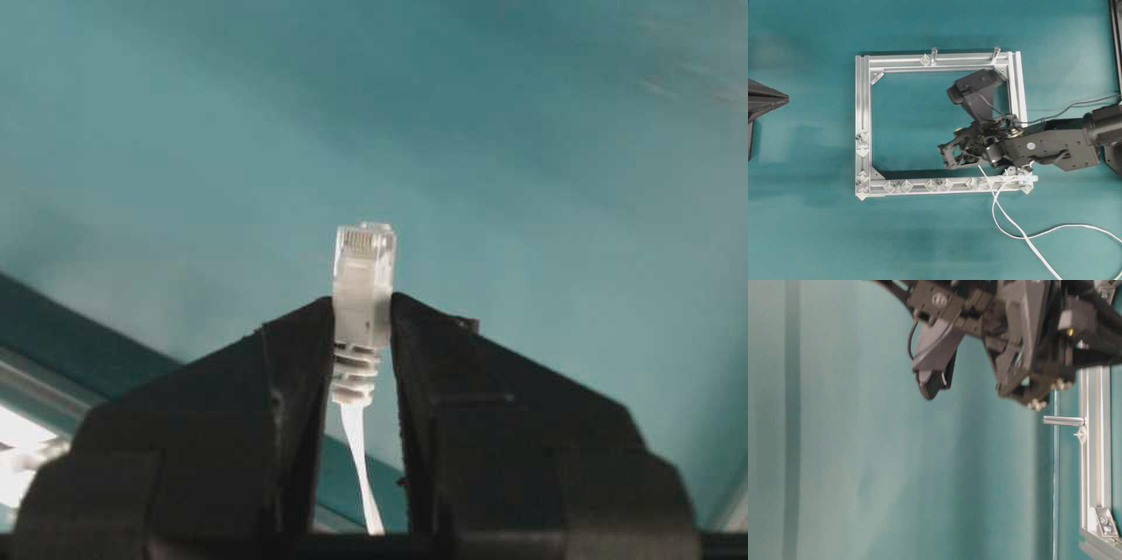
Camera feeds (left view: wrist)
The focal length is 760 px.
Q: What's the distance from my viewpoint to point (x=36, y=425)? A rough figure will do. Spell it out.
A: Two hundred thirteen millimetres
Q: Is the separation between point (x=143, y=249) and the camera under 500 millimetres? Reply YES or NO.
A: YES
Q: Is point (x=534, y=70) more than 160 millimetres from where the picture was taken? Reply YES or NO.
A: YES
